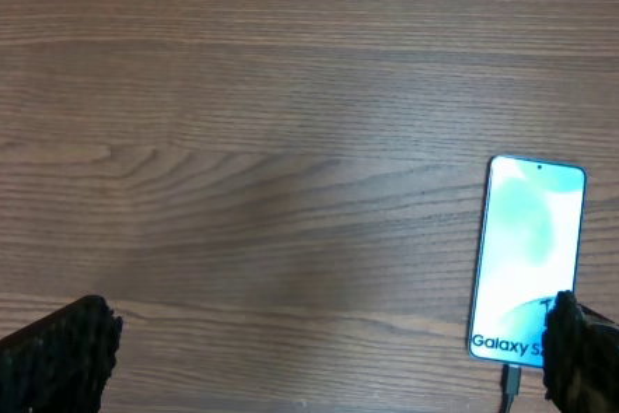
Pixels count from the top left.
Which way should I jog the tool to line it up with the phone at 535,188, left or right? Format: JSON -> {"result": "right"}
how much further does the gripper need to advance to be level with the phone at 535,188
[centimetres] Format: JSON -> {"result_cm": 23.9}
